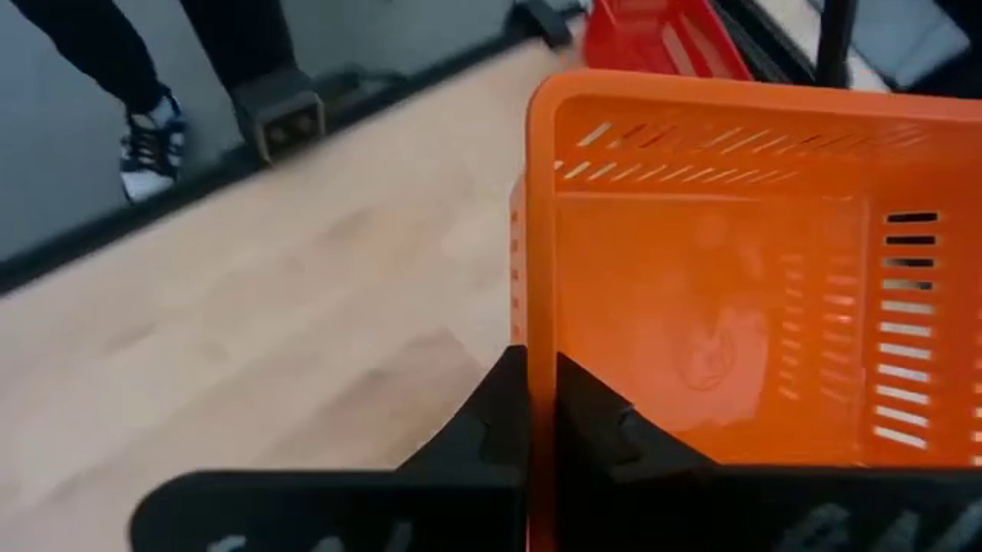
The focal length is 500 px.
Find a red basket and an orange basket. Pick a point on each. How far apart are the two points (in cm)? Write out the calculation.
Red basket: at (649, 36), depth ≈ 47.1 cm
Orange basket: at (748, 223), depth ≈ 17.3 cm
Gap in the image plane ≈ 22.2 cm
Depth gap = 47.1 − 17.3 = 29.8 cm
Distance = √(gap in the image plane² + depth gap²) = √(22.2² + 29.8²) = 37.2 cm
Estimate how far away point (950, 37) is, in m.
0.670
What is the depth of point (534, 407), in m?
0.084
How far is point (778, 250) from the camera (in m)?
0.175
